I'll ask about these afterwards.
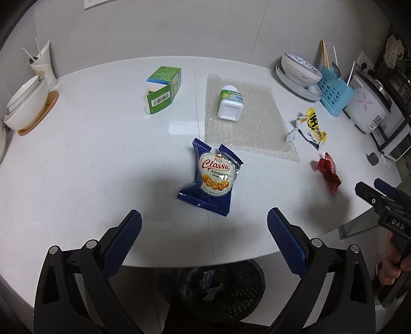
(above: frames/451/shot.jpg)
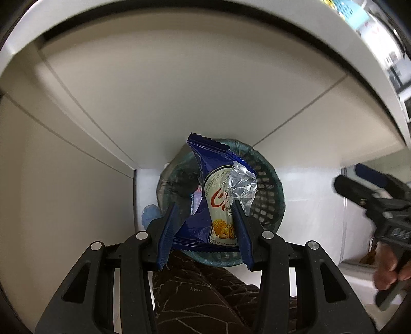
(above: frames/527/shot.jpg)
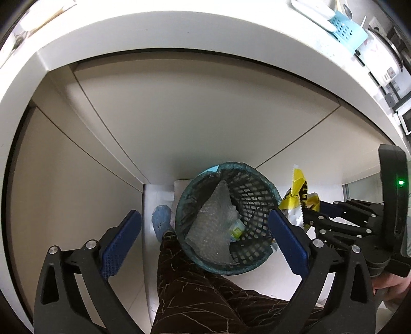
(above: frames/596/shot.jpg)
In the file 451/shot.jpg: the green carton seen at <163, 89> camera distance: 24.3 centimeters
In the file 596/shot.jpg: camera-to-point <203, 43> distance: 9.9 centimeters
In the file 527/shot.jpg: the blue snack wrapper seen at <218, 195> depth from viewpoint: 10.2 centimeters
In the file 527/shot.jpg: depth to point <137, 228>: 70.6 centimeters
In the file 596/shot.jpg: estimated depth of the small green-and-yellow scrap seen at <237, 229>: 49.8 centimeters
